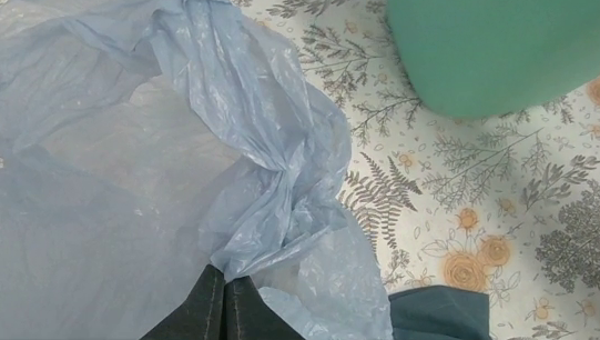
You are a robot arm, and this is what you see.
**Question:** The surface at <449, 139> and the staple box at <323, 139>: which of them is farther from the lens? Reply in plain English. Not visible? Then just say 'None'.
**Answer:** None

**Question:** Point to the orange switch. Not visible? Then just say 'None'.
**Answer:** None

